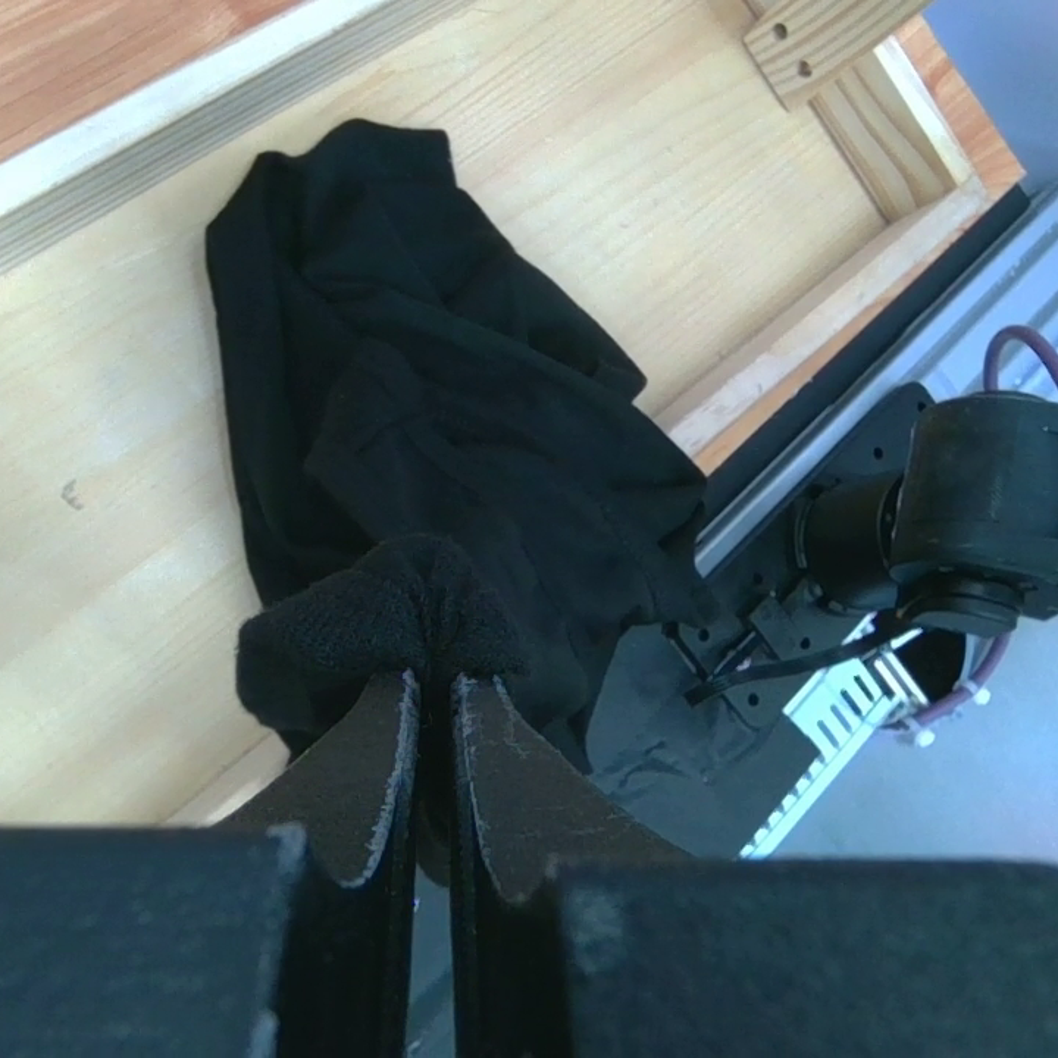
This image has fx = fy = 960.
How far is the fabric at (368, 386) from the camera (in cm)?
37.1
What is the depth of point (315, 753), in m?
0.10
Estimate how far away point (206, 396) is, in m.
0.39
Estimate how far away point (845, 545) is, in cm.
42.7
